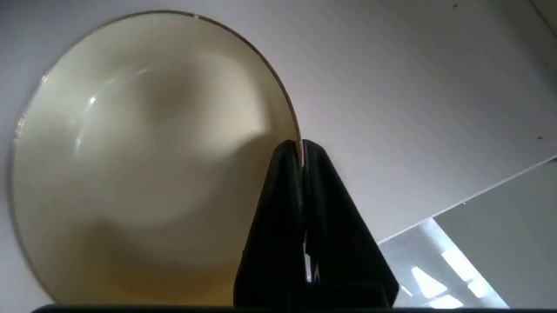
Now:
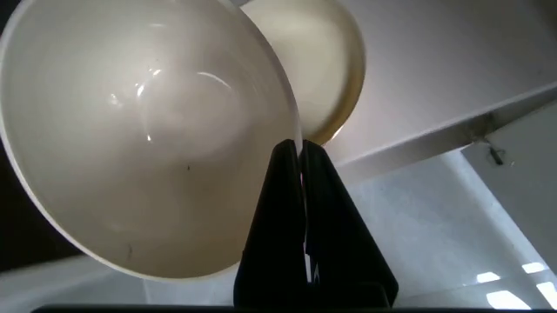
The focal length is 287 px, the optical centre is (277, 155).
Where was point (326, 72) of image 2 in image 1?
[244, 134]
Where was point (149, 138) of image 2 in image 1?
out of view
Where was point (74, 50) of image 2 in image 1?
out of view
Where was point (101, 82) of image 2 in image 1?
out of view
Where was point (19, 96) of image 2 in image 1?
out of view
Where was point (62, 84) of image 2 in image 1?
out of view
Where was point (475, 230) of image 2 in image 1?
[416, 250]
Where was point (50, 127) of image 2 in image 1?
out of view
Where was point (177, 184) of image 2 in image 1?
out of view
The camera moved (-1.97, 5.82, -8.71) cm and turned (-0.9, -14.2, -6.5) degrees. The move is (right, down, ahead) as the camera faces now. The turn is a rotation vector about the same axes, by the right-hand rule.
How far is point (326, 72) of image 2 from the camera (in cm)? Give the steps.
Same point in image 1: (244, 134)
Lens distortion: small
Corrected for the turn = (244, 134) rotated by (0.9, 14.2, 6.5) degrees = (318, 130)
Disparity in y = 130 − 72 = 58 px
Pixels from centre = 130 − 155 = -25 px
Depth = (focal length × move down − pixels from centre × move ahead) / disparity = (287 × 5.82 − (-25) × (-8.71)) / 58 = (1670.34 − 217.75) / 58 = 1452.59 / 58 = 25.0 cm
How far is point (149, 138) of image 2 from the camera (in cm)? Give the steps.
Same point in image 1: out of view, so can't triangulate
Depth ≈ 18.5 cm
